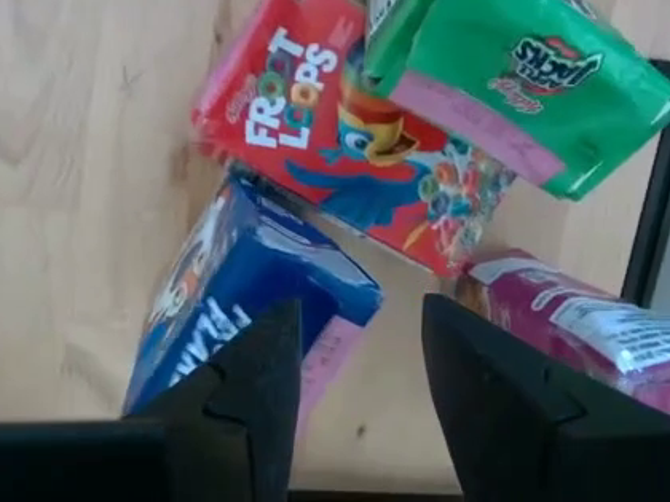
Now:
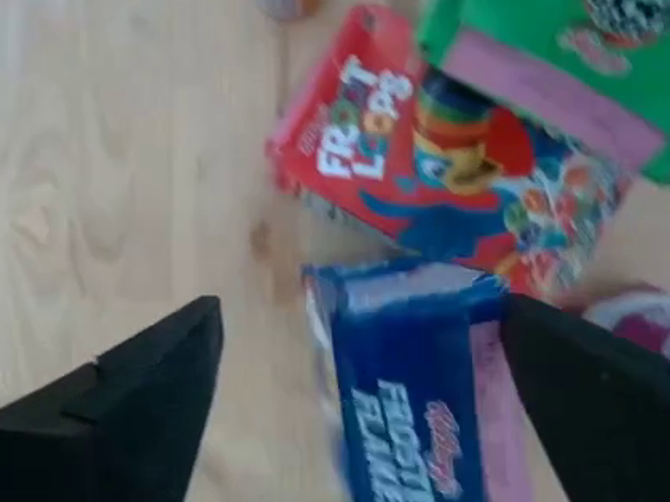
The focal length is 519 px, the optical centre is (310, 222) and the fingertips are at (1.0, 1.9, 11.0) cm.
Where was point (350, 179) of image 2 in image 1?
[275, 149]
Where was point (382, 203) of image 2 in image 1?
[305, 173]
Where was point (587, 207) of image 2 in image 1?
[489, 179]
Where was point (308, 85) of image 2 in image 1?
[238, 51]
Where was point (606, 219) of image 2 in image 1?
[504, 188]
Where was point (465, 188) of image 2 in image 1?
[384, 161]
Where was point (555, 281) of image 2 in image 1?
[459, 244]
